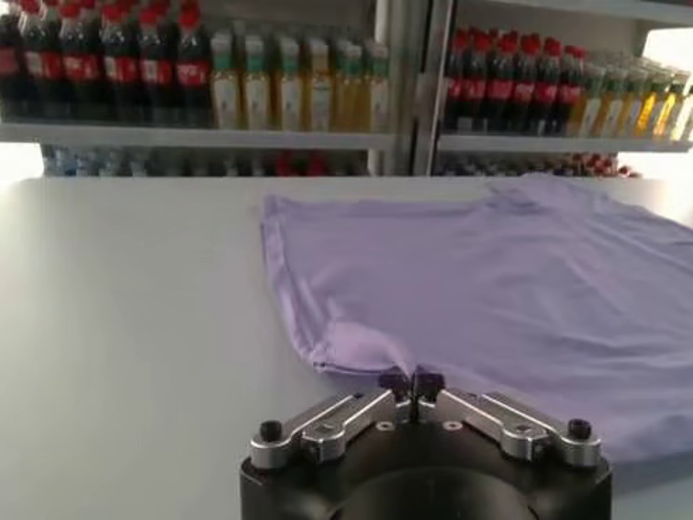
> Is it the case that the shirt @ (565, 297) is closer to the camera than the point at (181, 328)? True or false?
false
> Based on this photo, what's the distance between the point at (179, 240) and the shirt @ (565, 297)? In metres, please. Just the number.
0.377
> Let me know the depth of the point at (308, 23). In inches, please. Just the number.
52.8
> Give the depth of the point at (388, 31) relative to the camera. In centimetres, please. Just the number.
126.8
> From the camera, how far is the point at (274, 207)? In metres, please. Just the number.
0.552
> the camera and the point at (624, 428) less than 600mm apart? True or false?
true
